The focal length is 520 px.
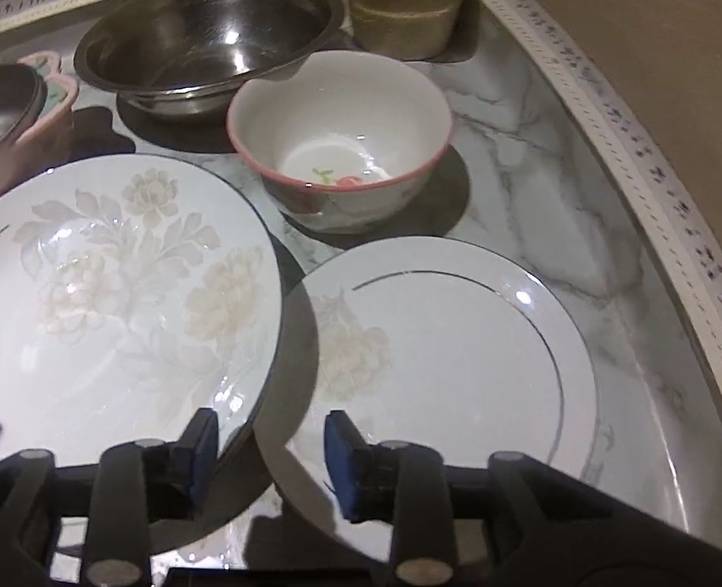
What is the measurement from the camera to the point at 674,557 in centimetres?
5.5

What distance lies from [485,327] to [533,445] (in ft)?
0.207

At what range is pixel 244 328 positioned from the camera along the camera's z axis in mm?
228

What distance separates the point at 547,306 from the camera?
10.08 inches

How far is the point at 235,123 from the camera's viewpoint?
0.257 meters

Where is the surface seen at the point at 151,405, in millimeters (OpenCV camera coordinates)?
(-93, 51, 220)

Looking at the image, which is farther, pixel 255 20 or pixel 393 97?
pixel 255 20

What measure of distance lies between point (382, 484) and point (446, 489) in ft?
0.052

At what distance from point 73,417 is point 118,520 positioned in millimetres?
184

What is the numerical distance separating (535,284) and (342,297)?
0.099 meters

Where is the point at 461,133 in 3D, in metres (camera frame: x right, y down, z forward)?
(0.071, -0.108, 0.345)

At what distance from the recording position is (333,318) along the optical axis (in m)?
0.256

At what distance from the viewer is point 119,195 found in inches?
10.55

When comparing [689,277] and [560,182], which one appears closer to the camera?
[689,277]

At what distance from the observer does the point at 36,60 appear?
286 millimetres

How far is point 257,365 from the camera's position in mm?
205

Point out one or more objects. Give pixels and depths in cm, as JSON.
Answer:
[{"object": "ceramic bowl", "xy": [340, 136], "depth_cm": 32.2}, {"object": "large plate", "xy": [85, 306], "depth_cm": 24.6}, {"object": "small plate", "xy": [453, 362], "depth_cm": 24.8}]

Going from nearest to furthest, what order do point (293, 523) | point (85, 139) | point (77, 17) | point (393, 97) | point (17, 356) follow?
point (293, 523)
point (17, 356)
point (393, 97)
point (85, 139)
point (77, 17)
